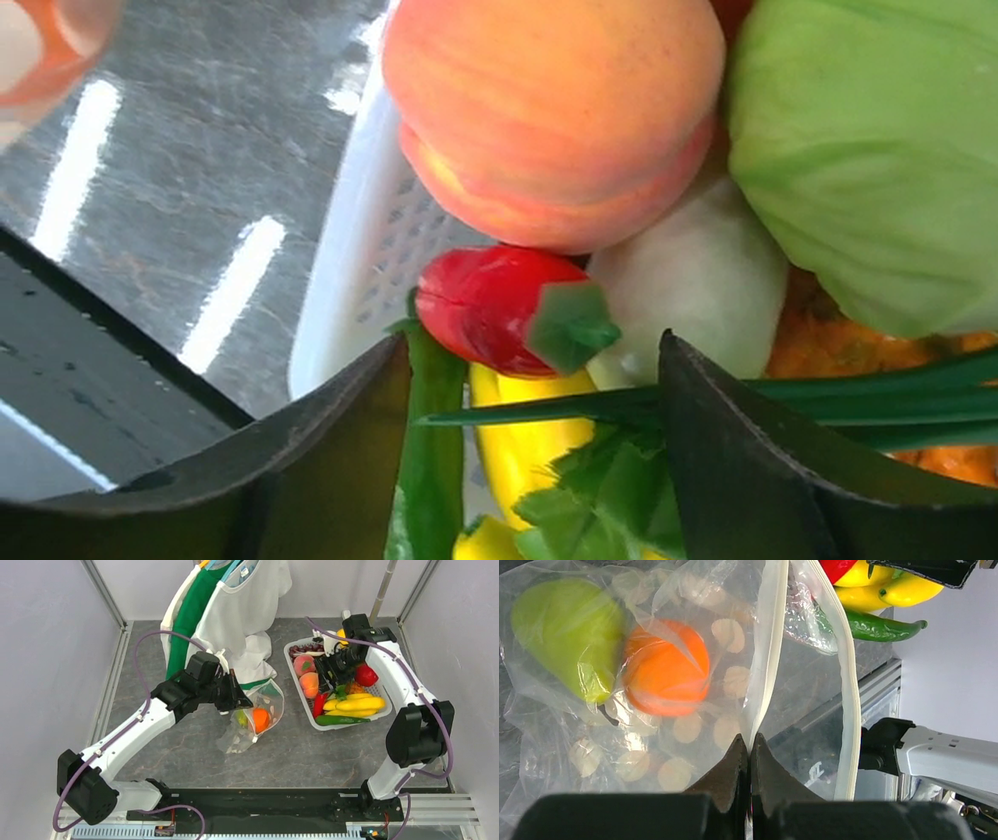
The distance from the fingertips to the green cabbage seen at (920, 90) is nine centimetres.
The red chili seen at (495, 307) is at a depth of fifteen centimetres.
